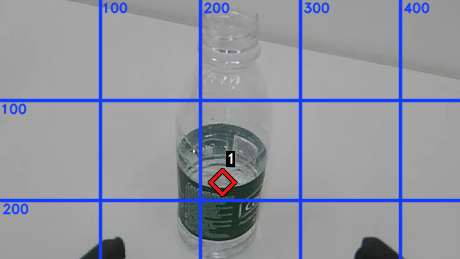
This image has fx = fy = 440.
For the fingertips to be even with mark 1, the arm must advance 13.6 centimeters.
